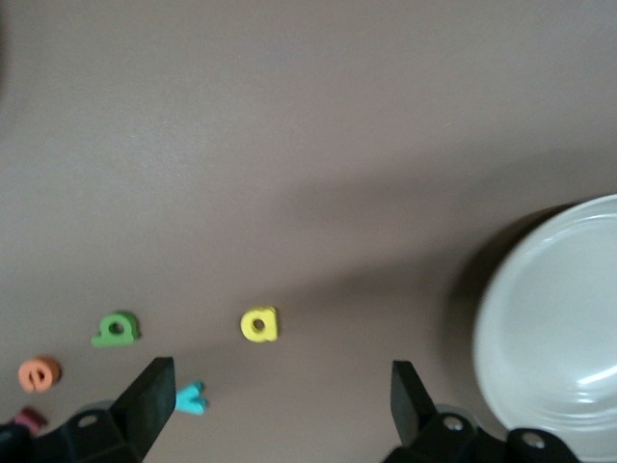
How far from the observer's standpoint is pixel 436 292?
27.7 centimetres

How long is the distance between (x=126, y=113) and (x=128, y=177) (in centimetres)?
4.4

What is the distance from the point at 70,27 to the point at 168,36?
65 millimetres

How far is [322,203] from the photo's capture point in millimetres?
265

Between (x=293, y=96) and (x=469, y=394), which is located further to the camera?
(x=469, y=394)

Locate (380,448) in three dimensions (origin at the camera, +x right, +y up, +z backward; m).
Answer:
(0.057, -0.176, -0.302)

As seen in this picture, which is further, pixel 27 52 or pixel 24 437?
pixel 27 52

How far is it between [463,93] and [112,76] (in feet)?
0.782

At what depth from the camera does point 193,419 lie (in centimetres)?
29.8

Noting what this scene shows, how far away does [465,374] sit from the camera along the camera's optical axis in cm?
28.9

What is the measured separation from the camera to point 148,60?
0.816 ft

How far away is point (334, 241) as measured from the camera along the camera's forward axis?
0.270 meters

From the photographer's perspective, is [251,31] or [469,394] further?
[469,394]

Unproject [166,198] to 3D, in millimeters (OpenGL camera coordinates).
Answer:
(-103, 25, -265)

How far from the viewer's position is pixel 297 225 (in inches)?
10.57

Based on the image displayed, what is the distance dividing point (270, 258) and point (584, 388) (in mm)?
261

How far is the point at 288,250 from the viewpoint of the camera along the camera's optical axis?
272 mm
